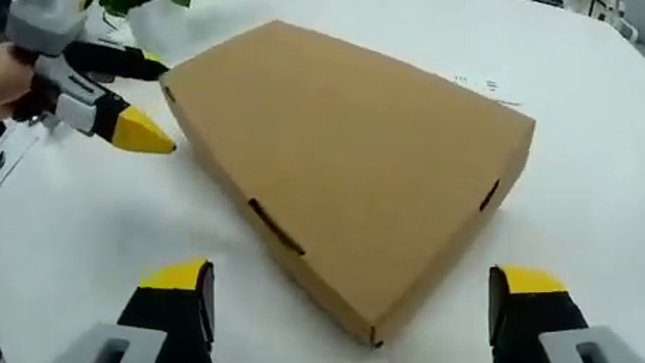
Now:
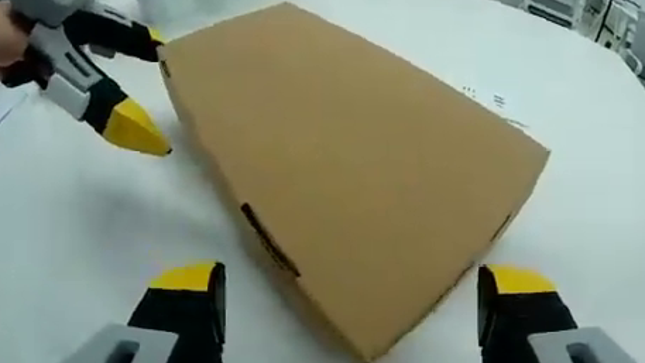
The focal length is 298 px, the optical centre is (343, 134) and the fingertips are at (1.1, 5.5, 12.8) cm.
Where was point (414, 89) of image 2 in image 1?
[404, 84]
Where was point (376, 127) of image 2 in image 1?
[363, 119]
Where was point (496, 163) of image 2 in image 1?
[478, 136]
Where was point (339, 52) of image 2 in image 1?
[326, 58]
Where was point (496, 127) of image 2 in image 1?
[484, 108]
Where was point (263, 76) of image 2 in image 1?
[257, 89]
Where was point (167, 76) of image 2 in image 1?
[172, 101]
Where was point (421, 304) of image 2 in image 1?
[418, 269]
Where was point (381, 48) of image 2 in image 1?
[371, 51]
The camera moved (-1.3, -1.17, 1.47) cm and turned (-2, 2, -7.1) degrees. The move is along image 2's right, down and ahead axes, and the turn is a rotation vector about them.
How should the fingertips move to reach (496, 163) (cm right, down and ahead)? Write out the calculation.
Match in image 1: (478, 136)
Lens distortion: too large to triangulate
Depth by eye: about 14.0 cm
Right of the camera: about 7.9 cm
Down from the camera: about 1.5 cm
Offset = (right, down, depth) - fingertips = (7.9, 1.5, 14.0) - (1.1, 5.5, 12.8) = (6.8, -4.0, 1.2) cm
Is that point where the fingertips would close? no
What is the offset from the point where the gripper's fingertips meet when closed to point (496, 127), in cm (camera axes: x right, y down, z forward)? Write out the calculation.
Match in image 1: (484, 108)
Lens distortion: too large to triangulate
Depth by eye: about 16.1 cm
Right of the camera: about 9.1 cm
Down from the camera: about -0.4 cm
Offset = (right, down, depth) - fingertips = (9.1, -0.4, 16.1) - (1.1, 5.5, 12.8) = (8.0, -5.9, 3.3) cm
Is that point where the fingertips would close? no
